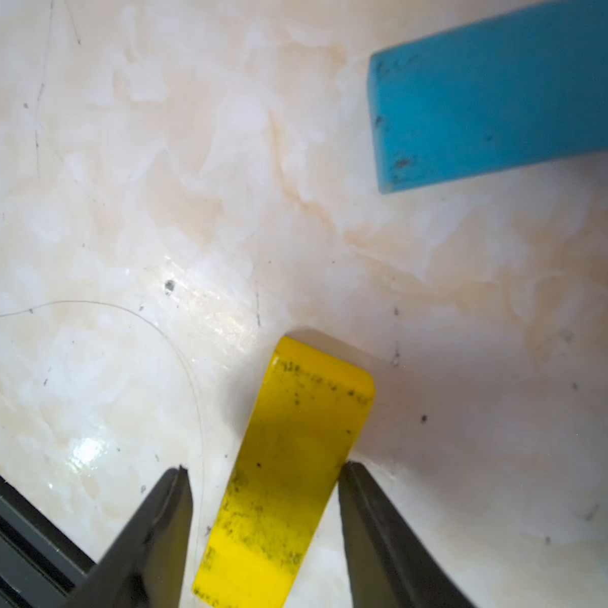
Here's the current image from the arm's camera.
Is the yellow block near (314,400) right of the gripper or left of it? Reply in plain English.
To reach the yellow block, the hand has to go right.
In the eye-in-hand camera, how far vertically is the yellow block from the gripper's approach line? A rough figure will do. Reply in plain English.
From the hand camera's perspective, the yellow block is offset from the gripper centerline by 2 cm up.
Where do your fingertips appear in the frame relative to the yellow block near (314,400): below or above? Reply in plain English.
The fingertips appear below the yellow block near (314,400) in the frame.
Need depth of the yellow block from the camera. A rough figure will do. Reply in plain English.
In this image, the depth of the yellow block is roughly 10 cm.
